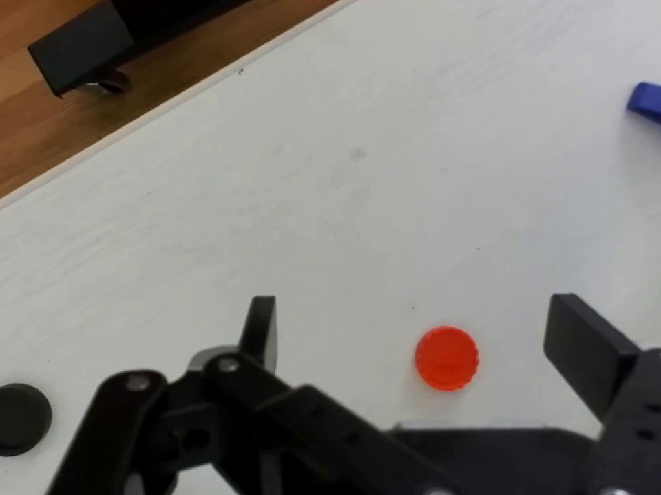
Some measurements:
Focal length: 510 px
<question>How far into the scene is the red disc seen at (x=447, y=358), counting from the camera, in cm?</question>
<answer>25.5 cm</answer>
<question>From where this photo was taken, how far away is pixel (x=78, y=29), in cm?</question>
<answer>68.6 cm</answer>
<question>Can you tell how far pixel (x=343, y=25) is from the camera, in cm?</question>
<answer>24.5 cm</answer>
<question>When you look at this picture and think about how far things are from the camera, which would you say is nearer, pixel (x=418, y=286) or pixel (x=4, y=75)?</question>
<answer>pixel (x=418, y=286)</answer>
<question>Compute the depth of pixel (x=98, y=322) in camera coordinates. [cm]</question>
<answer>23.3 cm</answer>
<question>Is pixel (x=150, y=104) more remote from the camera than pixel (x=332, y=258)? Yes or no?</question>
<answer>yes</answer>
